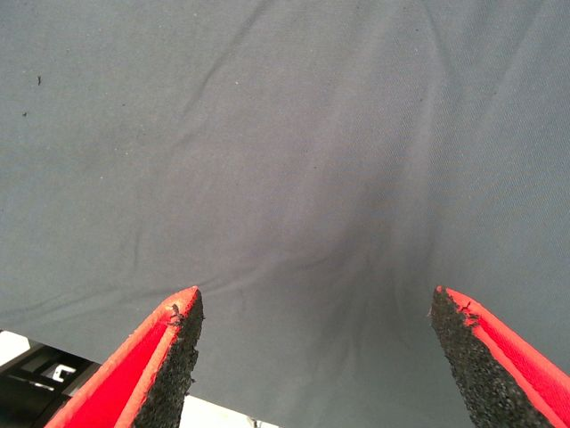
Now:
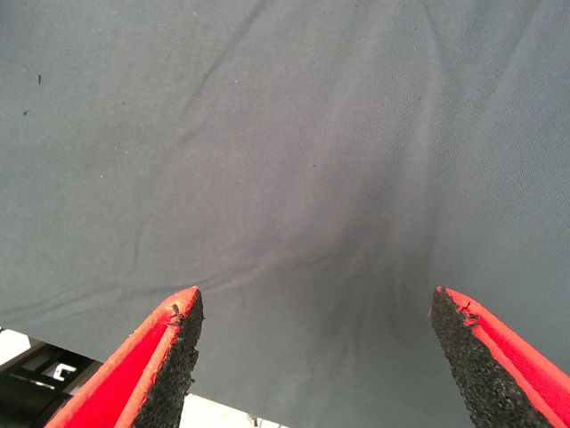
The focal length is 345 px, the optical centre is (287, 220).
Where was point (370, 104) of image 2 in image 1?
[371, 106]
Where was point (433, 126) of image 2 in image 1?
[434, 127]
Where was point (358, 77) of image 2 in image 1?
[359, 78]
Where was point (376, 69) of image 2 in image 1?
[377, 71]
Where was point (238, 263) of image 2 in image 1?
[238, 265]
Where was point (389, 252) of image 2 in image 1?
[390, 254]
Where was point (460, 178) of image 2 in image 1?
[461, 180]
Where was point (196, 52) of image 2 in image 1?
[196, 53]
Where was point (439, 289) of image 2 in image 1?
on the gripper
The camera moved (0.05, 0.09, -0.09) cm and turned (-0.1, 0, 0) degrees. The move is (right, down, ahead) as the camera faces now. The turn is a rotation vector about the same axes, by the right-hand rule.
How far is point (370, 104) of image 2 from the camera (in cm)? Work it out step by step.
Same point in image 1: (371, 106)
Lens distortion: small
Corrected for the turn = (371, 106) rotated by (0.1, 0, 0) degrees = (371, 105)
Shift in x = 371 - 370 = 1 px, too small to triangulate
Estimated depth ≈ 20.4 cm
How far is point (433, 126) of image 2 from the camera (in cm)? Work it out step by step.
Same point in image 1: (434, 127)
Lens distortion: small
Corrected for the turn = (434, 127) rotated by (0.1, 0, 0) degrees = (434, 126)
Shift in x = 434 - 433 = 1 px, too small to triangulate
Estimated depth ≈ 20.7 cm
